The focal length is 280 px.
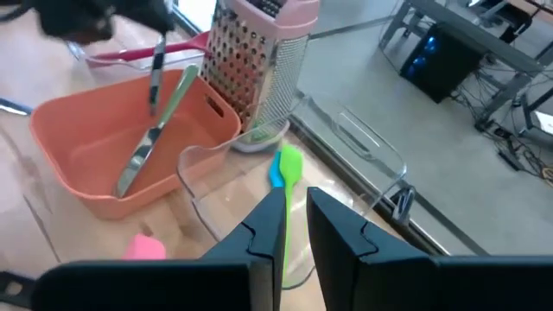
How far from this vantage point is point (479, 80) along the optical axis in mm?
2578

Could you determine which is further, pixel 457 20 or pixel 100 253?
pixel 457 20

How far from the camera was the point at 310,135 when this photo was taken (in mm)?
475

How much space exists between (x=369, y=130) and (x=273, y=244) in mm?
355

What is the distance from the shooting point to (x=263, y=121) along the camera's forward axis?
1.315 feet

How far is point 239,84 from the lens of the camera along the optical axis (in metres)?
0.370

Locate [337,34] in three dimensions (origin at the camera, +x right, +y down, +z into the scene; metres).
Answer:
(0.622, -1.220, 2.826)

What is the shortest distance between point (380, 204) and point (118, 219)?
35.9cm

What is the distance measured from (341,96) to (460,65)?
1.041 metres

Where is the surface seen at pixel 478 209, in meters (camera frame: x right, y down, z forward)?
(1.284, 0.346, 1.764)

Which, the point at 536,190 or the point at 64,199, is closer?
the point at 64,199

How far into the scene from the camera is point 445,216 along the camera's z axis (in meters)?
1.656

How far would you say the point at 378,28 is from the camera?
126.26 inches

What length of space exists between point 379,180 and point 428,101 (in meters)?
2.426

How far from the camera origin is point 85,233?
1.005 ft

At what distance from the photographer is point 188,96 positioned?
42.2cm

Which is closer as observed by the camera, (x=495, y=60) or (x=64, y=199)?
(x=64, y=199)

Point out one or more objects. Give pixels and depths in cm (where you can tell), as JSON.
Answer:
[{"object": "clear tub", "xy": [363, 148]}, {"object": "slim metal utensil", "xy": [155, 78], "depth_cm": 36.9}, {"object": "grater", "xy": [258, 64], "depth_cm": 33.3}]
